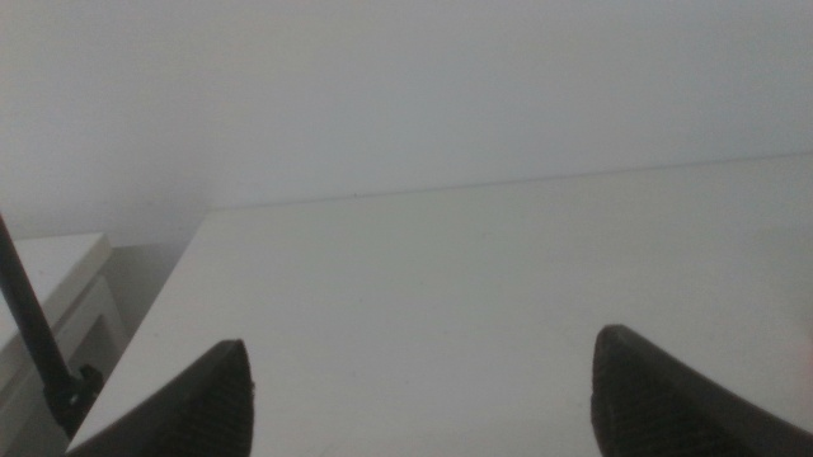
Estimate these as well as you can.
Q: Ignoring left-right and up-down, how far ahead of the fingers along the gripper's pointing direction is the thin dark rod near x=37, y=335?
A: roughly 0.258 m
Q: Sideways adjustment for the thin dark rod near x=37, y=335?
A: 0.266 m left
